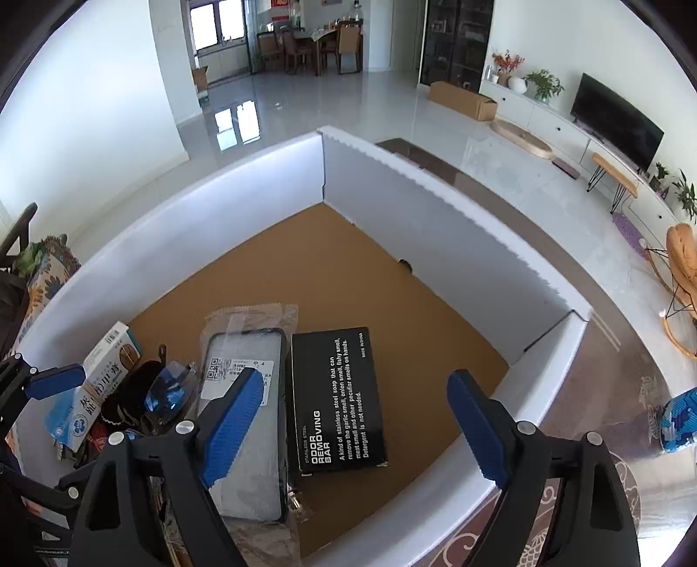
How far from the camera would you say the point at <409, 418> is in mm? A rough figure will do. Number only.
196

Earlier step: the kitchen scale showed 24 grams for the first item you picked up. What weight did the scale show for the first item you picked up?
24 grams.

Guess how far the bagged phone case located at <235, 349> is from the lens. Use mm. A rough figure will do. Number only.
217

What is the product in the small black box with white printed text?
It is an odor removing bar.

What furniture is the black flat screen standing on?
A long white cabinet.

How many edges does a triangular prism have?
Nine edges.

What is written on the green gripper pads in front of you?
The gripper pads are blue, not green.

